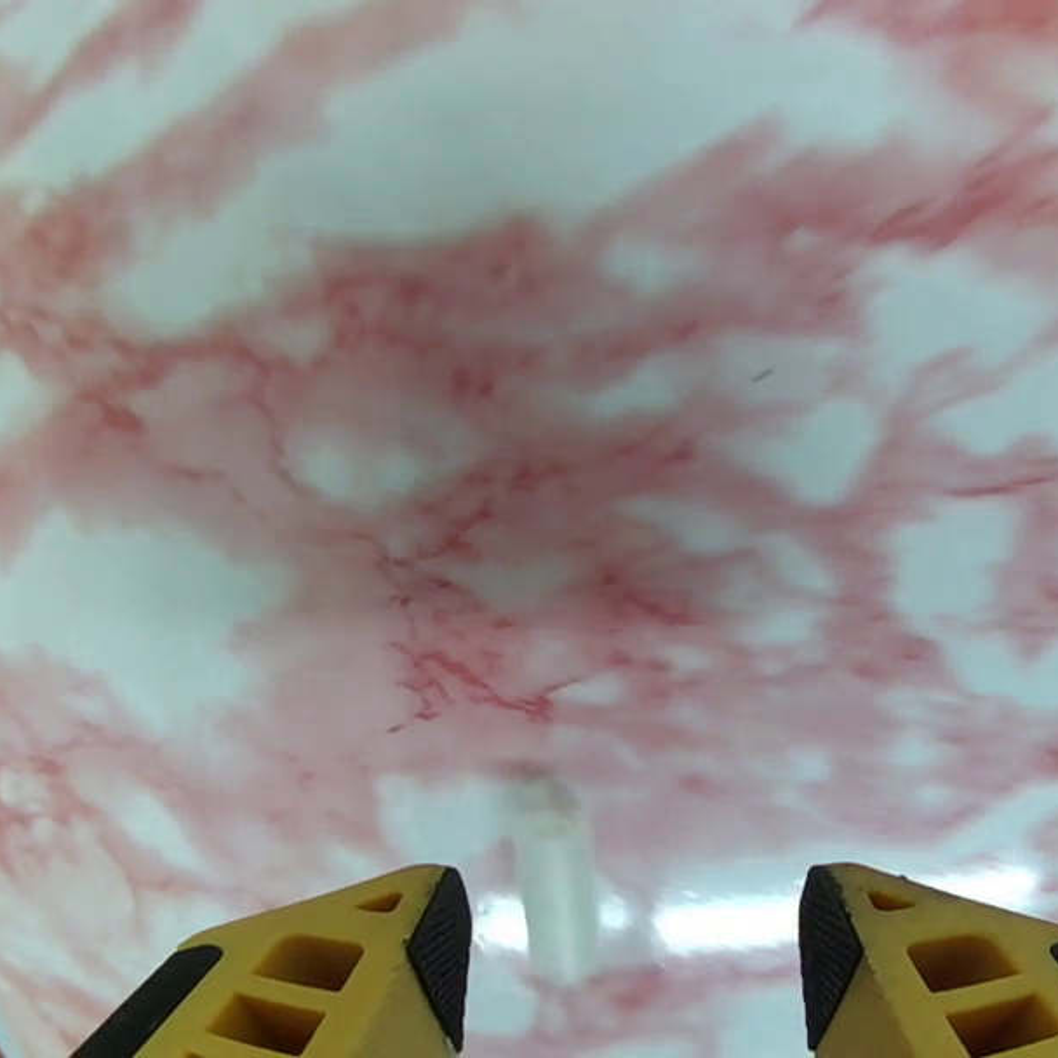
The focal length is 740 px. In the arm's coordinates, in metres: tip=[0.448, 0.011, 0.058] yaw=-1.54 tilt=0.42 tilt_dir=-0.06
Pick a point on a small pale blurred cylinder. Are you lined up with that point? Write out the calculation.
Small pale blurred cylinder: at (552, 869)
Where the gripper would land: (635, 773)
Error right in the image ~ -0.017 m
Error up in the image ~ -0.021 m
Image right, in the arm's axes = (cos(yaw), sin(yaw)) = (cos(-1.54), sin(-1.54)) = (0.031, -1.000)
Image up, in the arm's axes = (-sin(yaw), cos(yaw)) = (1.000, 0.031)
Move = error right * image right + error up * image up = -0.017 * (0.031, -1.000) + (-0.021) * (1.000, 0.031) = (-0.022, 0.016) m
Target = tip + move = (0.448, 0.011) + (-0.022, 0.016) = (0.426, 0.027) m
Distance to move = sqrt((-0.022)**2 + 0.016**2) = 0.027 m
Lined up (within 0.02 m)? 0.027 >= 0.02, so no
